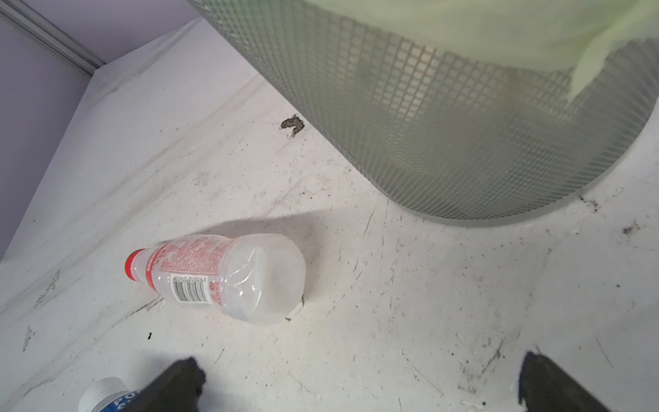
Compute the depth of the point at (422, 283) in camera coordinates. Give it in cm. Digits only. 22.7
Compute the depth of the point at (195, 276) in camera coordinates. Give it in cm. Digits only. 25.0
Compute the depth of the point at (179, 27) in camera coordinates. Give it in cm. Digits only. 62.7
